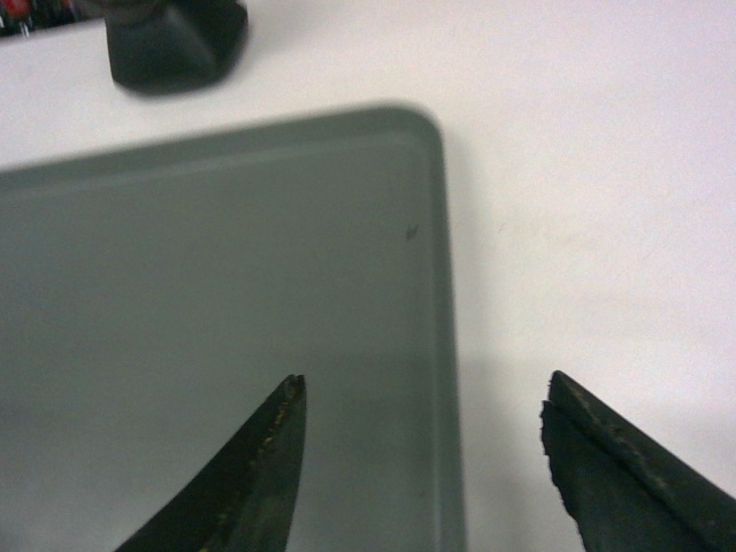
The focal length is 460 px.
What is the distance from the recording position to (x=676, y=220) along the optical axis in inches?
7.52

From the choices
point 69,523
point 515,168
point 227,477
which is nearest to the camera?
point 227,477

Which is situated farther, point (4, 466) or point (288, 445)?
point (4, 466)

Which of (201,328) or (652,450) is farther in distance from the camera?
(201,328)

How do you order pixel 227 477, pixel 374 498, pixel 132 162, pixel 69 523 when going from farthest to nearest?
pixel 132 162 → pixel 69 523 → pixel 374 498 → pixel 227 477

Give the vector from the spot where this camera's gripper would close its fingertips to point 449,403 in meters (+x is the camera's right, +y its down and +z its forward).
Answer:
(0.017, 0.020, 0.063)

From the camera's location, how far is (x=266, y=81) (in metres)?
0.322

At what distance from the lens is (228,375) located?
0.643ft

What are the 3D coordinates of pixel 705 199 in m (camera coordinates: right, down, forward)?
(0.139, -0.035, 0.194)

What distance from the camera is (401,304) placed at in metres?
0.194

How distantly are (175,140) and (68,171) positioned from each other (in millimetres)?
79

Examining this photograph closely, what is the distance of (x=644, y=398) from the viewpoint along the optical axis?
157mm

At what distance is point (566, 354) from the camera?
0.560 feet

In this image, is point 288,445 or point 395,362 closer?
point 288,445

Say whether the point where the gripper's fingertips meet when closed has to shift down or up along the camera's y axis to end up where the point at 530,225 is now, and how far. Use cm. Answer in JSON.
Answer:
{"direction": "up", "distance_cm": 4.8}

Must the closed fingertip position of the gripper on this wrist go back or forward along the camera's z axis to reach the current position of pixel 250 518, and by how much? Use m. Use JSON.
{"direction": "back", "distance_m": 0.032}

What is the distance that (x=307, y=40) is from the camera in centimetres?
33.8

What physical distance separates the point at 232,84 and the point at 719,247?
30.9 cm

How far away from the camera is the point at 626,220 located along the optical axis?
0.196 m

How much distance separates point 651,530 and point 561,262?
0.453 ft

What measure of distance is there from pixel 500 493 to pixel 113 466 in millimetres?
152

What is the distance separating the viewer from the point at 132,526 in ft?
0.559

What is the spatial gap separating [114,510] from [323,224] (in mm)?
148

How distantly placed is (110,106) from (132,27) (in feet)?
0.261

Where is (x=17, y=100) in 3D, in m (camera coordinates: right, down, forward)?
(-0.309, -0.157, 0.395)

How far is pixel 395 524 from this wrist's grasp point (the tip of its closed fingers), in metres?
0.074

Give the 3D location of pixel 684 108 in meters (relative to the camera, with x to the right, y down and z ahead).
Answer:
(0.151, -0.085, 0.223)
